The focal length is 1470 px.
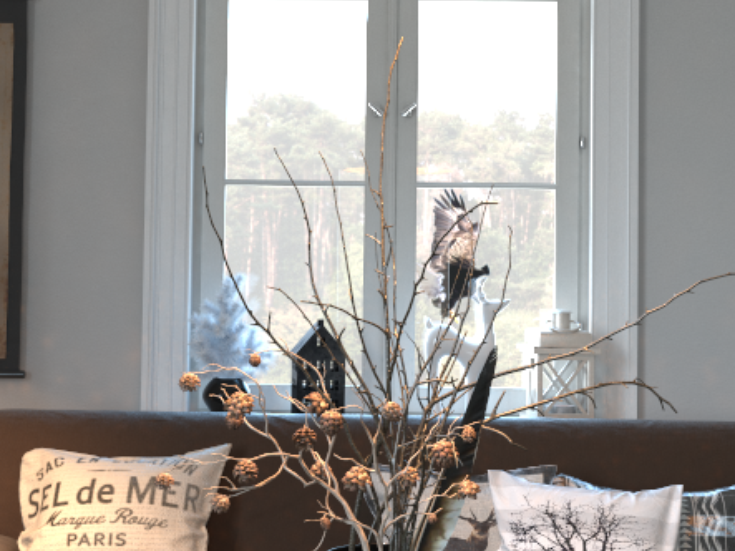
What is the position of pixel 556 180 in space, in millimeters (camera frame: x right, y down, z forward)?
(558, -282, 4342)

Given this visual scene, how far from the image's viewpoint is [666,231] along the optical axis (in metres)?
4.29

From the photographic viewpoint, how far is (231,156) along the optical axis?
14.3ft

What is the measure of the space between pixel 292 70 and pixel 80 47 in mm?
632

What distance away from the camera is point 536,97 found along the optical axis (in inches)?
171

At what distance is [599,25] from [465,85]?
43 centimetres

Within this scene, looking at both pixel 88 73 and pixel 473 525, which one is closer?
pixel 473 525

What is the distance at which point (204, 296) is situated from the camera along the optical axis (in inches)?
171

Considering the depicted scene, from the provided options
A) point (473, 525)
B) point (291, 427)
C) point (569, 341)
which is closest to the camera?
point (473, 525)

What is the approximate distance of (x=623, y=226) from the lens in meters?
4.27

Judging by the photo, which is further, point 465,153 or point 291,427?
point 465,153

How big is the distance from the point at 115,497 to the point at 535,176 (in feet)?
5.27

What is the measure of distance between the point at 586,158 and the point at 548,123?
154mm

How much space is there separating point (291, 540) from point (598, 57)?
168 centimetres

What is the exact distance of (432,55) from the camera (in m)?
4.35

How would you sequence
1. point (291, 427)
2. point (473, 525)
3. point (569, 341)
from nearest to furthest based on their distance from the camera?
point (473, 525)
point (291, 427)
point (569, 341)

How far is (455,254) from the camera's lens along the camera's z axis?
435 centimetres

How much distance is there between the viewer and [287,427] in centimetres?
373

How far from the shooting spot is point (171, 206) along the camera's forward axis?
4301 mm

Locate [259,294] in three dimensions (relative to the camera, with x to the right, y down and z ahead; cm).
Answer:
(-32, 6, 436)

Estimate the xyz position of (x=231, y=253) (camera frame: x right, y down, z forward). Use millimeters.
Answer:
(-404, -67, 4360)

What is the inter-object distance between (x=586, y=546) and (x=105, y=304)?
1.68 meters
